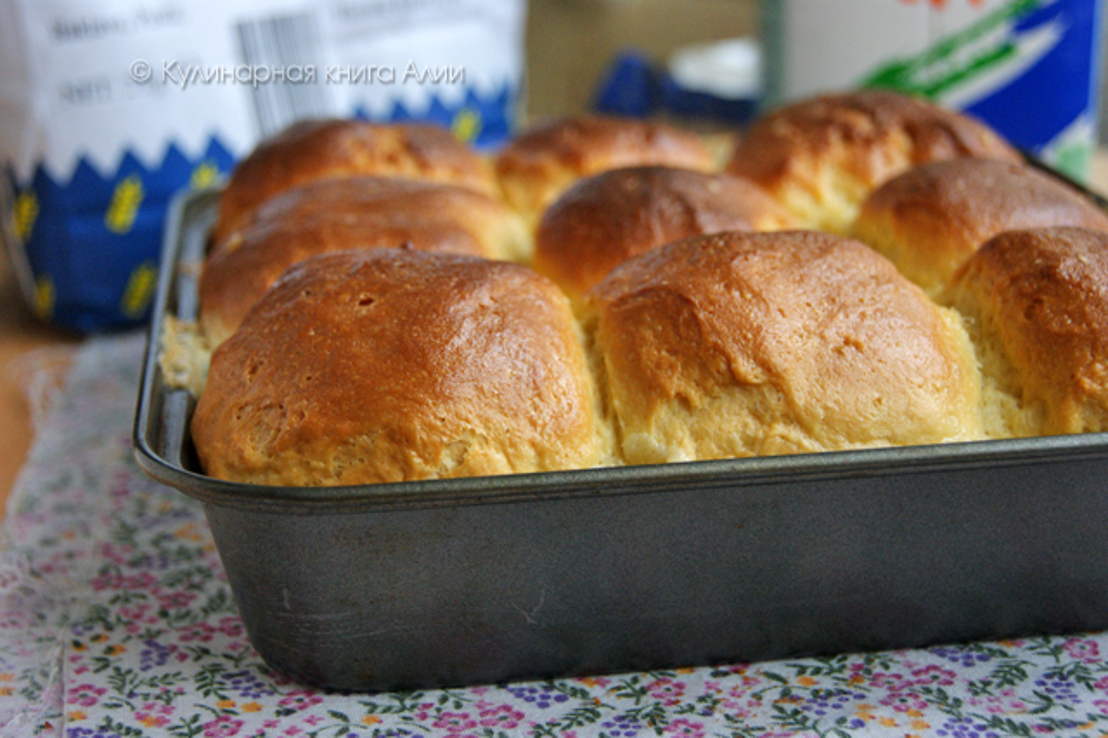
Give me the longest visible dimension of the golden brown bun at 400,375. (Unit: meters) 0.078 m
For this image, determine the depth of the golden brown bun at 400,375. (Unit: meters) 0.346 m
